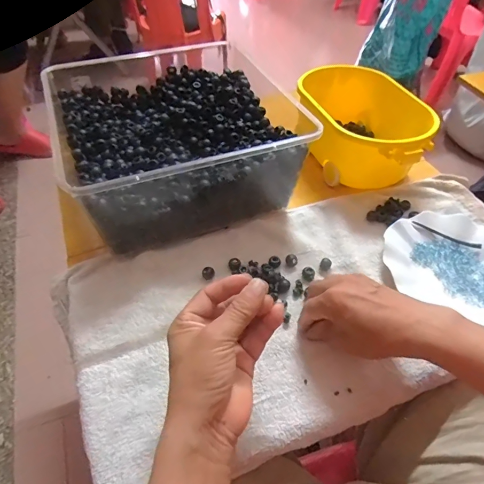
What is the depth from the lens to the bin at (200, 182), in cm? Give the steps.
Edge pixels: (53, 165), (322, 127)
Physical size across the view ≈ 39.0 cm
Apparent size = √((322 - 53)² + (165 - 127)²) = 272 px
Focal length ≈ 380 px
Depth = focal length · physical size / apparent size = 380 · 39.0 / 272 = 54.5 cm
